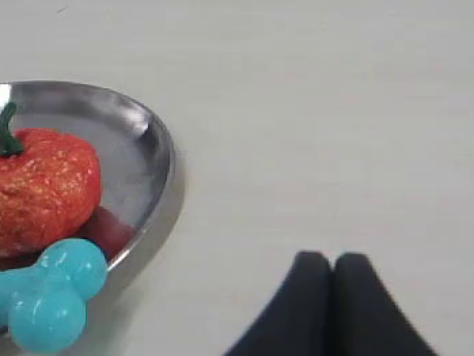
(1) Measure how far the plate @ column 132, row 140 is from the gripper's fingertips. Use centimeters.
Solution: Roughly 36.2 cm
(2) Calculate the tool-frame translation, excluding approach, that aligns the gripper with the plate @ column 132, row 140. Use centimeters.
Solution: 12.4 cm left; 9.1 cm down
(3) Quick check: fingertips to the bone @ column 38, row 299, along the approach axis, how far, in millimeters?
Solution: Roughly 151 mm
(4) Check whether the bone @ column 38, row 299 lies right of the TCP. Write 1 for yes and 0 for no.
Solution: 0
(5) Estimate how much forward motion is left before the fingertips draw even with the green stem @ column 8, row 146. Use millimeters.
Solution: Roughly 246 mm
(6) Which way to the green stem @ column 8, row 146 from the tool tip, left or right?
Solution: Left
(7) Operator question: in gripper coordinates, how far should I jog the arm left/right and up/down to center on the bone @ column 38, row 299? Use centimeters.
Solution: 12.1 cm left; 9.7 cm down
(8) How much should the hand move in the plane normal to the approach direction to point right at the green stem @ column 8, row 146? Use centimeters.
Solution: 16.8 cm left; 6.2 cm down
